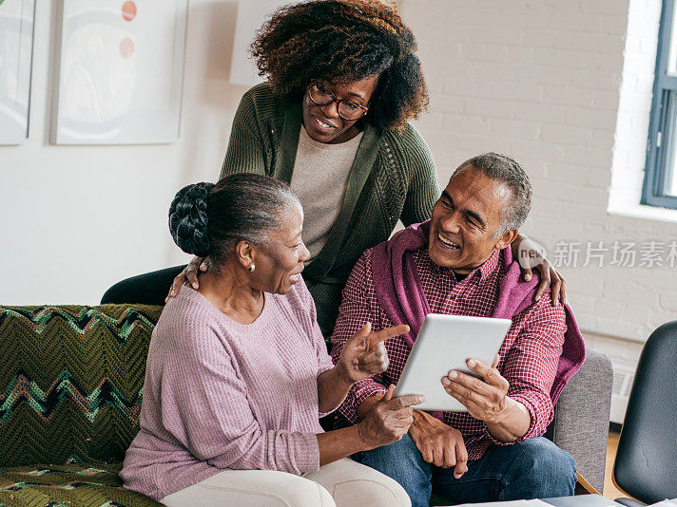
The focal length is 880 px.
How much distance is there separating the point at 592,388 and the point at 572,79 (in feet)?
6.82

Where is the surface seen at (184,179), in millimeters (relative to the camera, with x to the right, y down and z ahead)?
(-685, -329, 3940)

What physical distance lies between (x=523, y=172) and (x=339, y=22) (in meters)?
0.60

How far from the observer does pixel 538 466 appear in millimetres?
2043

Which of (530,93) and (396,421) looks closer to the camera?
(396,421)

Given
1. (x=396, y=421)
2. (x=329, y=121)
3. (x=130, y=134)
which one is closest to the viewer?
(x=396, y=421)

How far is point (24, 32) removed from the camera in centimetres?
305

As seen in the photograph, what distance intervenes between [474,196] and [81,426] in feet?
3.52

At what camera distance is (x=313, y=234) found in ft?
8.11

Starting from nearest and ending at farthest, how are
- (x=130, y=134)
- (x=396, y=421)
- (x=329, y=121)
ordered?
(x=396, y=421) → (x=329, y=121) → (x=130, y=134)

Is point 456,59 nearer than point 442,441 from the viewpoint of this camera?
No

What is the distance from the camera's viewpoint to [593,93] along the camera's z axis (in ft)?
13.1

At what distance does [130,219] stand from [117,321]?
5.45 feet

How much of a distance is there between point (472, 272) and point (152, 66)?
6.25 ft

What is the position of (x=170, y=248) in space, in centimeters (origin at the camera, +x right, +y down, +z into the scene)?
(-75, -2, 395)

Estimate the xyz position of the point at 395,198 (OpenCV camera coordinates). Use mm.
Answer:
(159, -153, 2471)

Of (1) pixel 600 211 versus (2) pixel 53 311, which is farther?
(1) pixel 600 211

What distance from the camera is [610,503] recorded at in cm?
186

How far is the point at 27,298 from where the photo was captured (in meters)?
3.32

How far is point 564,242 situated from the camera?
4.14 m

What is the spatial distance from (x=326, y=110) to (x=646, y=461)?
1147mm

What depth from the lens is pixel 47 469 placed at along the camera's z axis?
1966 mm

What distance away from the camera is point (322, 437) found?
1.89 m
